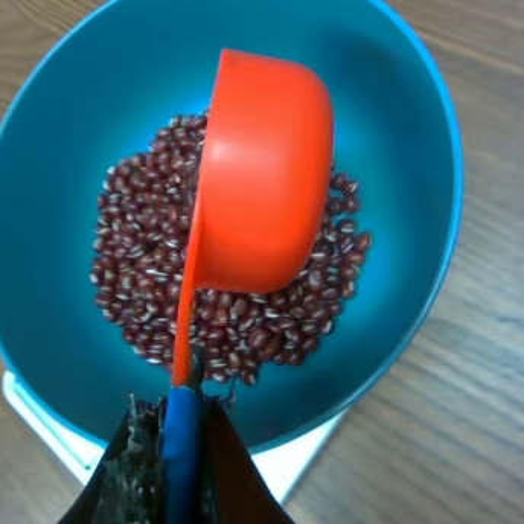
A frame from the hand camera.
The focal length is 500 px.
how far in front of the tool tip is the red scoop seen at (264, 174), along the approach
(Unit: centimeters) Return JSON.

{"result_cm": 3.1}

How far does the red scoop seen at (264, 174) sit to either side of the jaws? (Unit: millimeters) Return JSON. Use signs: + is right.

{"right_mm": 16}

